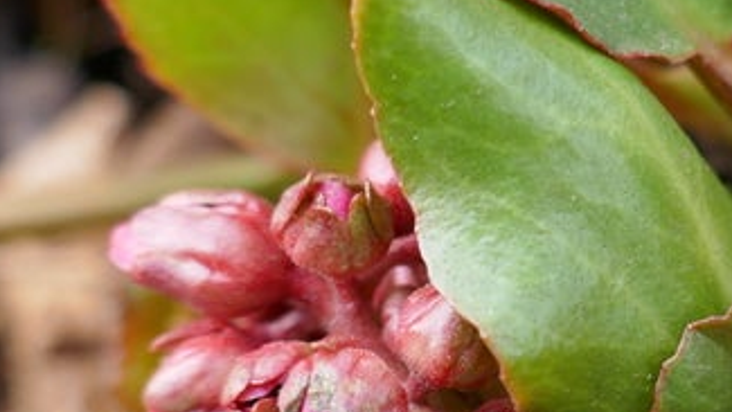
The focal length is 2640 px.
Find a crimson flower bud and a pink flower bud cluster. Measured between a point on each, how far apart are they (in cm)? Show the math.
Crimson flower bud: pixel (206, 253), depth ≈ 30.2 cm
Pink flower bud cluster: pixel (336, 401), depth ≈ 28.4 cm
Offset across the image ≈ 2.4 cm
Depth offset = 30.2 - 28.4 = 1.8 cm
Total distance = sqrt(offset across the image^2 + depth offset^2) = sqrt(2.4^2 + 1.8^2) = 3.0 cm
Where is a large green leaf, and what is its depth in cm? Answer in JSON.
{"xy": [552, 206], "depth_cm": 27.8}
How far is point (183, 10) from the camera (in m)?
0.349
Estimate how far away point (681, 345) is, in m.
0.283
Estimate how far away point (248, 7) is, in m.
0.352
